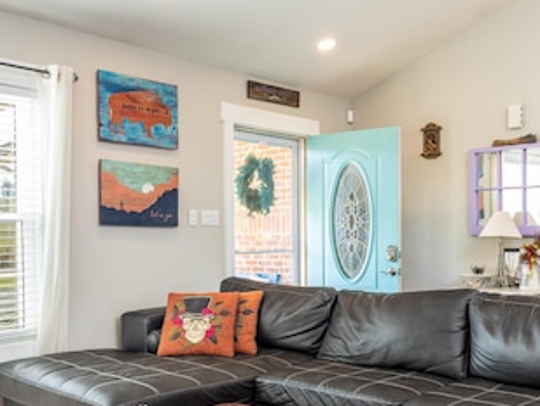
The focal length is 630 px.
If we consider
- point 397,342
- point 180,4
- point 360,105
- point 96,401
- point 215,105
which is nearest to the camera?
point 96,401

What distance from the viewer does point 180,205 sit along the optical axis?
437cm

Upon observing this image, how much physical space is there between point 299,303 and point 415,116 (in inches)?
92.5

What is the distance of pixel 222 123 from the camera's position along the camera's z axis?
4664 mm

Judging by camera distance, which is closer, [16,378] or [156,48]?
[16,378]

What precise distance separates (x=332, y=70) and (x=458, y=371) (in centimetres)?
294

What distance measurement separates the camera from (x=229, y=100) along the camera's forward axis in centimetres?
474

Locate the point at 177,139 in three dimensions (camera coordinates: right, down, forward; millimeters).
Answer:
(-613, -421, 4368)

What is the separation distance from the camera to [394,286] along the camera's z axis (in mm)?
4718

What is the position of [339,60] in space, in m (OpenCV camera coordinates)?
(0.55, -1.10, 4.96)

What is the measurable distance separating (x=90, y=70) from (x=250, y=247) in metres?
1.80

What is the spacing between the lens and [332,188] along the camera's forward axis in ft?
16.8

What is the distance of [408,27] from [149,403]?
11.1ft

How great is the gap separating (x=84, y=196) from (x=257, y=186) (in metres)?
1.59

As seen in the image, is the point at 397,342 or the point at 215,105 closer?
the point at 397,342

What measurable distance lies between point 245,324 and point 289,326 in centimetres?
26

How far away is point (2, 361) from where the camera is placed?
351cm

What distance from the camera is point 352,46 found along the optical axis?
4.80 meters

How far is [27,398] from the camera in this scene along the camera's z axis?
312cm

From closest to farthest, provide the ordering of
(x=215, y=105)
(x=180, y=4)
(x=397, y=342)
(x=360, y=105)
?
(x=397, y=342) → (x=180, y=4) → (x=215, y=105) → (x=360, y=105)

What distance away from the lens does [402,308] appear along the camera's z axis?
3.18m

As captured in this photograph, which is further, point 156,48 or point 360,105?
point 360,105

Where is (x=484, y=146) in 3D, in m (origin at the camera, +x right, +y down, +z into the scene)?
(1.69, -0.44, 4.83)
